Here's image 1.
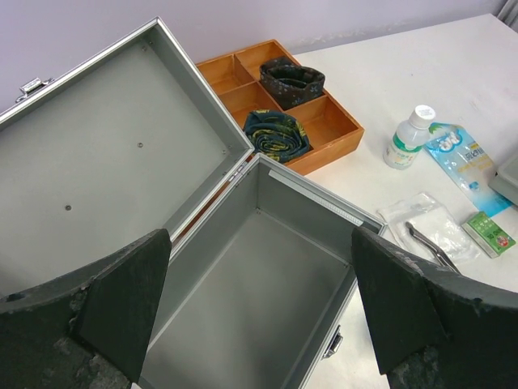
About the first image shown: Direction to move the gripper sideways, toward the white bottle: right.
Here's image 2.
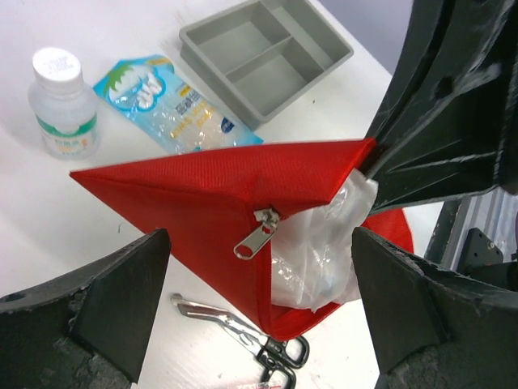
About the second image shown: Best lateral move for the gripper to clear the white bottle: right.
